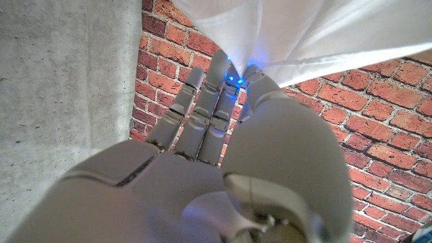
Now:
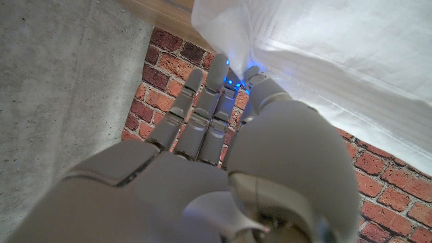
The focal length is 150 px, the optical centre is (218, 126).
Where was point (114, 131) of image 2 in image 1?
[128, 85]
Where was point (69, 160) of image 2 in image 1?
[98, 108]
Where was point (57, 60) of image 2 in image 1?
[69, 13]
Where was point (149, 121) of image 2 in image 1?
[155, 69]
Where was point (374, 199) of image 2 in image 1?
[360, 112]
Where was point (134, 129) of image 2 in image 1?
[144, 79]
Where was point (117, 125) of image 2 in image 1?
[129, 80]
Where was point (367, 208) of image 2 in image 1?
[352, 121]
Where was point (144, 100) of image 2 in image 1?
[147, 50]
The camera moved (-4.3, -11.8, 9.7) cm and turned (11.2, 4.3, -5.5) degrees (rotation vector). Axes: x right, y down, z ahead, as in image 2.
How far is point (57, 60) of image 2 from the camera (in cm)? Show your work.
Same point in image 1: (69, 13)
Lens distortion: small, but non-square pixels can throw off triangulation
Depth ≈ 40.7 cm
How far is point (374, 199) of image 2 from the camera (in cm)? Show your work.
Same point in image 1: (360, 112)
Lens distortion: small, but non-square pixels can throw off triangulation
Depth ≈ 53.6 cm
